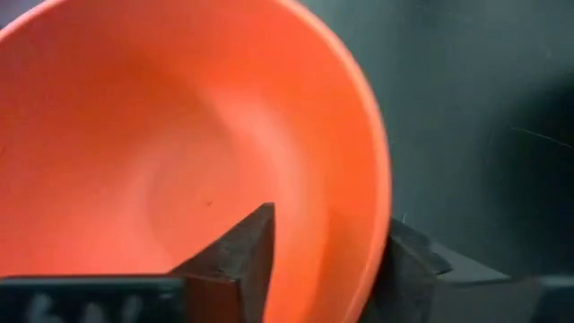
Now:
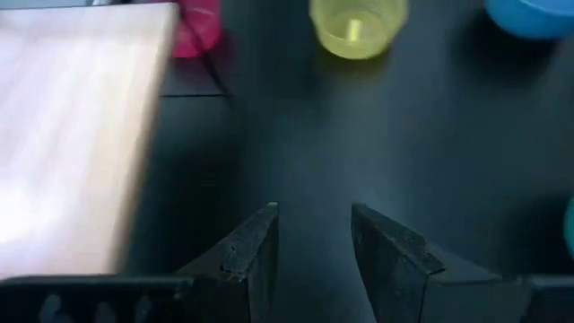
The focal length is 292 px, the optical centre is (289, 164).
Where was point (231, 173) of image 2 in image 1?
out of view
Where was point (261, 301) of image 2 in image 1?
on the gripper
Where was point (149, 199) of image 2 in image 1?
out of view
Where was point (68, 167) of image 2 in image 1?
out of view
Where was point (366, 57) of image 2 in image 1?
out of view
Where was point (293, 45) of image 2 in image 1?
out of view
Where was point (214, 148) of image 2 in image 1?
out of view
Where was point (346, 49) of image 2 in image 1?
out of view
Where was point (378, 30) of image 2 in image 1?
out of view
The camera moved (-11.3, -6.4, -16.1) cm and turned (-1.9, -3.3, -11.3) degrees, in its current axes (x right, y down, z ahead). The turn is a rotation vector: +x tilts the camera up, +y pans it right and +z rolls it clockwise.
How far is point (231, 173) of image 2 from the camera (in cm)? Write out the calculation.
Same point in image 1: out of view, so can't triangulate
Depth by eye ≈ 36.4 cm
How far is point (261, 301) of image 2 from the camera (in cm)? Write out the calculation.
Same point in image 1: it moves with the camera, so can't triangulate
Depth by eye ≈ 7.5 cm
